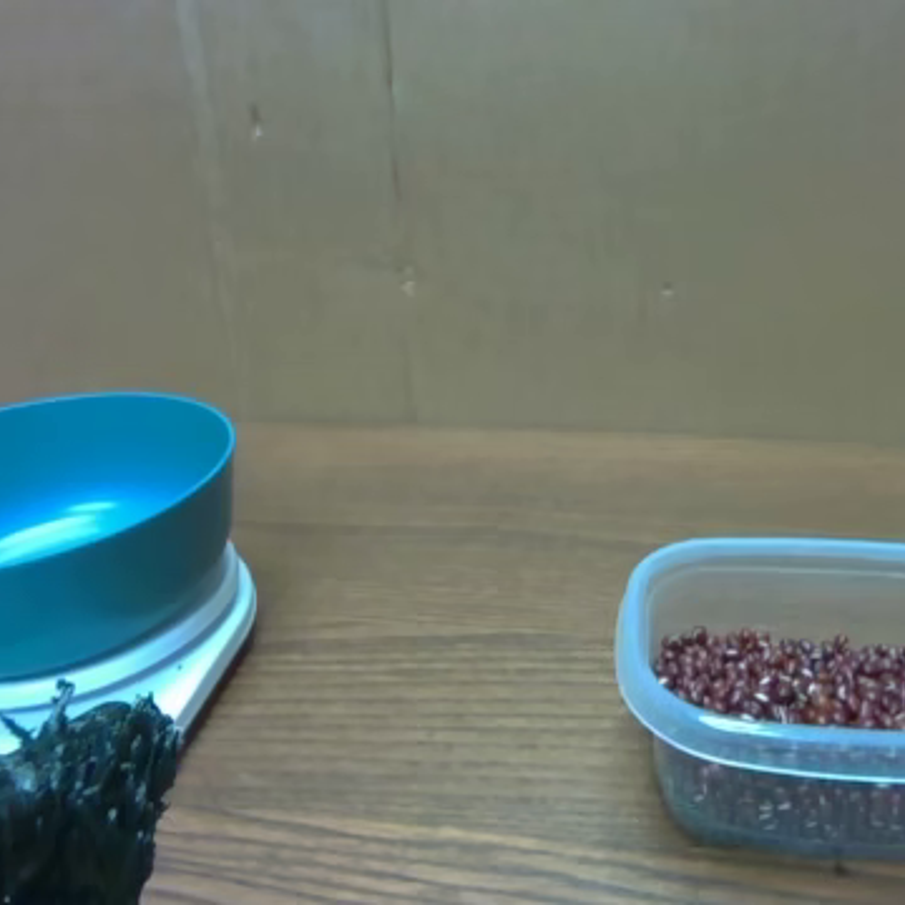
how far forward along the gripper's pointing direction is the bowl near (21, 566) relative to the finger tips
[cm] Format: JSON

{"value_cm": 17}

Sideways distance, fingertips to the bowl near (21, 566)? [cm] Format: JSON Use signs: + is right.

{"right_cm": -19}

